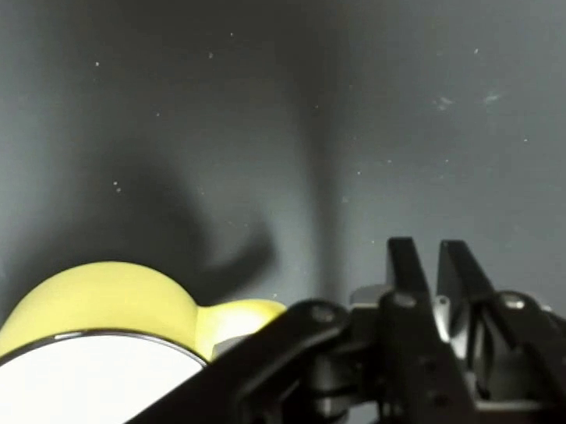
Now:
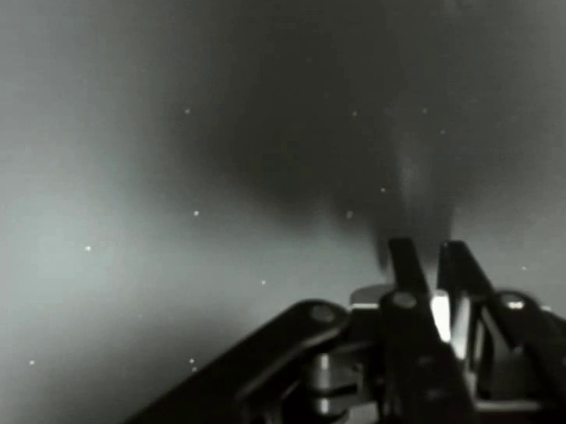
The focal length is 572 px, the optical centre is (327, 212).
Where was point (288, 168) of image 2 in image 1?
[160, 25]
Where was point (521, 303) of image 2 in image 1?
on the gripper
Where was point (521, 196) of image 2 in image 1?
[336, 33]
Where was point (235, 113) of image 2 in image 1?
out of view
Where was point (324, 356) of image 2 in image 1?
on the gripper
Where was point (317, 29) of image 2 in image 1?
out of view
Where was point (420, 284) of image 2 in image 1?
on the gripper
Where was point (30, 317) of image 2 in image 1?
out of view
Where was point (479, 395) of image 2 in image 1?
on the gripper
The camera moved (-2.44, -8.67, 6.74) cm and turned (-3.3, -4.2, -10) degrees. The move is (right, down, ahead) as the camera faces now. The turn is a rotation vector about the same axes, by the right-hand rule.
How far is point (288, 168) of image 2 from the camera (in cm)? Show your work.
Match in image 1: (160, 25)
Lens distortion: small
With the camera's turn undone = (160, 25) rotated by (3.3, 4.2, 10) degrees = (239, -32)
Disparity in y = -32 − 168 = -200 px
Pixels from centre = -32 − 212 = -244 px
Depth = (focal length × move down − pixels from centre × move ahead) / disparity = (572 × (-8.67) − (-244) × 6.74) / (-200) = (-4959.24 − (-1644.56)) / (-200) = -3314.68 / (-200) = 16.6 cm
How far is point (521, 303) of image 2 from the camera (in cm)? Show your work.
Match in image 1: it moves with the camera, so can't triangulate
Estimated depth ≈ 12.7 cm
